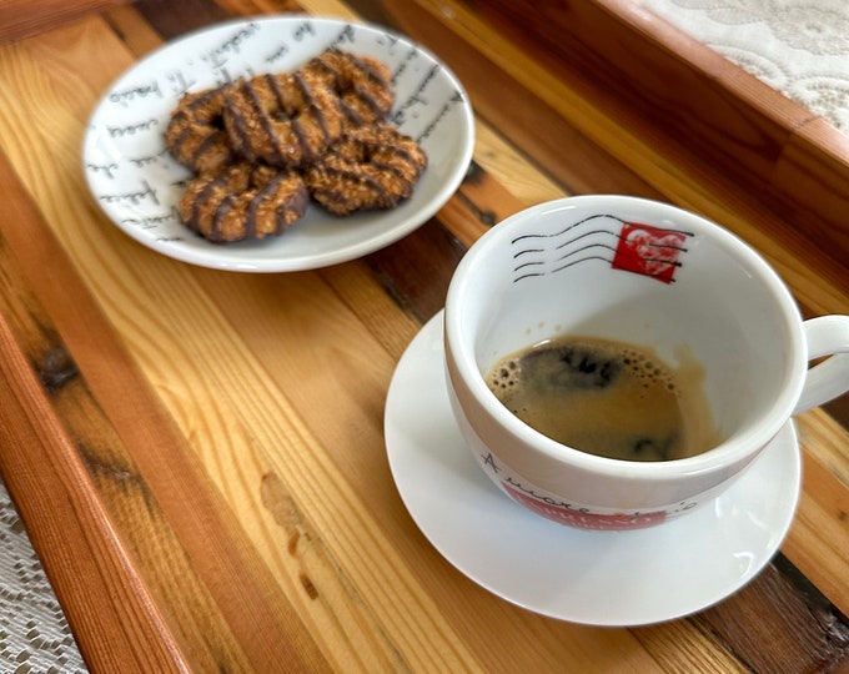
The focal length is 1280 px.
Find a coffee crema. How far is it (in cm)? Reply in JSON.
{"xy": [608, 398], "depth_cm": 38.5}
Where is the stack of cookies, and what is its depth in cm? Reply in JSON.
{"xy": [292, 149], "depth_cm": 46.8}
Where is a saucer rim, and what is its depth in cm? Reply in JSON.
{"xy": [563, 610], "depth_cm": 35.0}
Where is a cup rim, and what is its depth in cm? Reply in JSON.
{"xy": [612, 464], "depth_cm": 31.7}
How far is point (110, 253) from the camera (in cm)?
45.6
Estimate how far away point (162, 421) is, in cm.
40.5
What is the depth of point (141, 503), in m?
0.385
